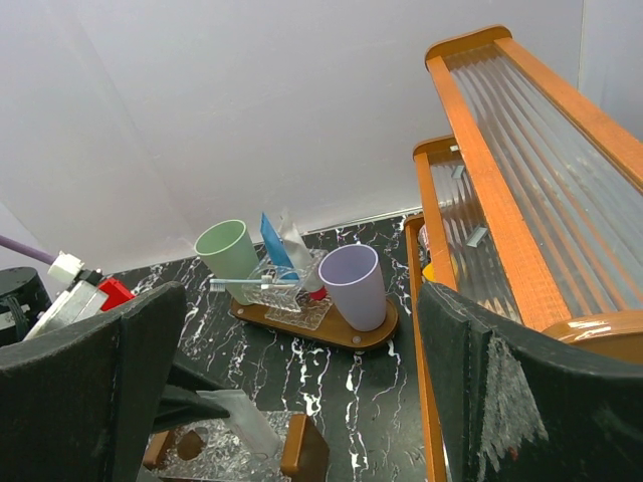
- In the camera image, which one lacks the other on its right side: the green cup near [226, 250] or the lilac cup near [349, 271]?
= the lilac cup
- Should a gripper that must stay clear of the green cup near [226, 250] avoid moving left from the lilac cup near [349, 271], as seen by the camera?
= yes
